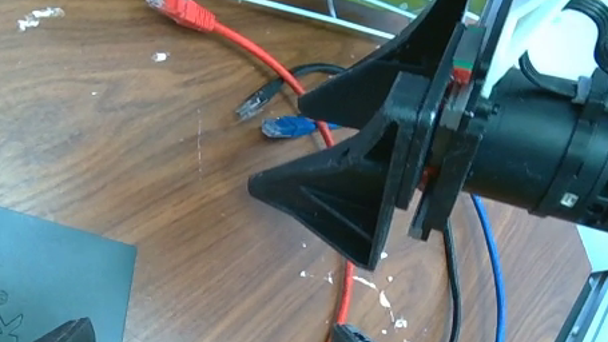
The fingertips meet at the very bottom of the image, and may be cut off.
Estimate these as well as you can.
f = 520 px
Checking alignment with the red plug near (178, 7): does the arm go left or right? Answer in a sentence.
=> With the gripper as reference, the red plug near (178, 7) sits to the left.
tcp to the red plug near (178, 7) along the approach axis, how far
[millimeters] Answer in a sentence.
=> Along the gripper's pointing direction, the red plug near (178, 7) lies ahead of the fingertips by 216 millimeters.
